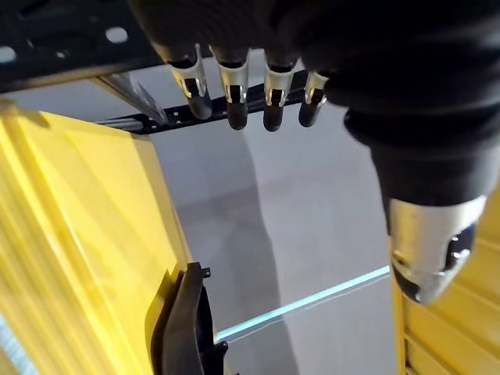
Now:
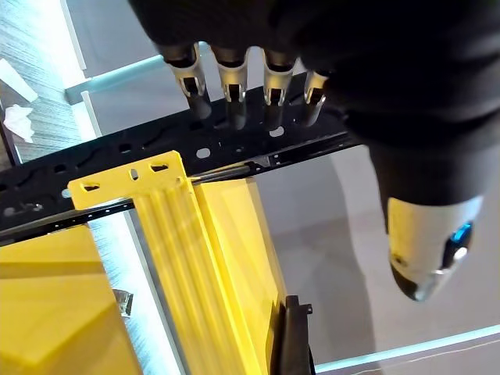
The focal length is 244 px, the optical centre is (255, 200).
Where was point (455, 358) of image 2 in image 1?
[341, 301]
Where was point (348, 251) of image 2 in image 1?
[255, 219]
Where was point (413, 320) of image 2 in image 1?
[310, 275]
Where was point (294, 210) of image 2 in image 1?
[202, 180]
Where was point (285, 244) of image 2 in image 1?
[194, 216]
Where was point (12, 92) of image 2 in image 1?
out of view
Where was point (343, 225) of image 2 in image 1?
[251, 194]
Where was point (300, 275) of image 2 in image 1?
[210, 246]
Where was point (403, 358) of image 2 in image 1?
[302, 308]
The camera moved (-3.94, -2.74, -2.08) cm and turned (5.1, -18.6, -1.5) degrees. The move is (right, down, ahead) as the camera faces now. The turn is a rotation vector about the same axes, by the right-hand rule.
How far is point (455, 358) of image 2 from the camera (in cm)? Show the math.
In image 1: (341, 301)
Lens distortion: small
With the camera's turn undone = (341, 301) rotated by (-5.1, 18.6, 1.5) degrees = (449, 355)
Parallax in x = 449 - 455 = -6 px, too small to triangulate
Depth ≈ 86.8 cm
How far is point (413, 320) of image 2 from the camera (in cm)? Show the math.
In image 1: (310, 275)
Lens distortion: small
With the camera's turn undone = (310, 275) rotated by (-5.1, 18.6, 1.5) degrees = (405, 315)
Parallax in x = 405 - 413 = -8 px, too small to triangulate
Depth ≈ 84.4 cm
